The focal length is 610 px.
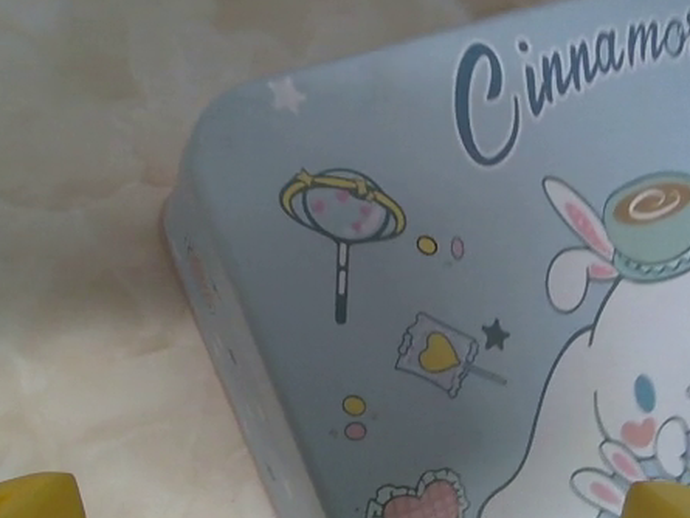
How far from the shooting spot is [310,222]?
10.1 cm

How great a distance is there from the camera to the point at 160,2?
0.171 m

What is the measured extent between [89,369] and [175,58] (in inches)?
3.44

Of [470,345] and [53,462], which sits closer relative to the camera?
[470,345]

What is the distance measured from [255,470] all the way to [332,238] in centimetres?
9.5

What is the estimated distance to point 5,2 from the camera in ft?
0.512

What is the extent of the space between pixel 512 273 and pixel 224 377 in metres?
0.081

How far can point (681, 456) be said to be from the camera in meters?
0.129

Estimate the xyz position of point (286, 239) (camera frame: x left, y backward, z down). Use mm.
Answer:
(9, -99, -3)

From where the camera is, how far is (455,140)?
0.113 m

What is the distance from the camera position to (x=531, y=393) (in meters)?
0.115

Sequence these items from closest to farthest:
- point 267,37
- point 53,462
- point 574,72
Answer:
1. point 574,72
2. point 53,462
3. point 267,37

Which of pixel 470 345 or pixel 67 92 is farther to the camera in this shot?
pixel 67 92

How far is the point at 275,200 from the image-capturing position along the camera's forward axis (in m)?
0.099

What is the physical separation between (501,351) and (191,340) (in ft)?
0.290

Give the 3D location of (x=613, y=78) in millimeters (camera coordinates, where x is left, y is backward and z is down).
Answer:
(-57, -129, -38)

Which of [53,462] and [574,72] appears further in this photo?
[53,462]

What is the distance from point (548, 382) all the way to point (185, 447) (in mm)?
98

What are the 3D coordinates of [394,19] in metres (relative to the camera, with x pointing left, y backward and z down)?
(-0.016, -0.198, -0.077)

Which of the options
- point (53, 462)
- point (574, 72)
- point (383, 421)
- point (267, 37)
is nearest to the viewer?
point (383, 421)

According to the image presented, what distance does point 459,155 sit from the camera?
0.113 meters

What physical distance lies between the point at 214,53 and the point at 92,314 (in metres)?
0.080

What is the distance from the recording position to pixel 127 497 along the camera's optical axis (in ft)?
0.511
